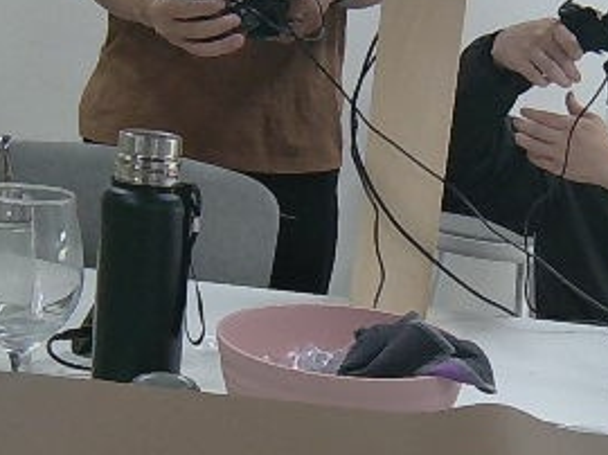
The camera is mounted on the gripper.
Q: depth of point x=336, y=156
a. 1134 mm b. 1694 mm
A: b
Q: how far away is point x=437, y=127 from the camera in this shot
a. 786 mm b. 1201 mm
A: b
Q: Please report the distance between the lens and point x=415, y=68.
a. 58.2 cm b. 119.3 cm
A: b
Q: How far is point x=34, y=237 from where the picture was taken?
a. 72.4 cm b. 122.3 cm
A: a
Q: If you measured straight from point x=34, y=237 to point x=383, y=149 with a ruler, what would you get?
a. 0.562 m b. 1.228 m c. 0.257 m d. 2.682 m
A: a
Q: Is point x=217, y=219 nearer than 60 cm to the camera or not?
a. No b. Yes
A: a
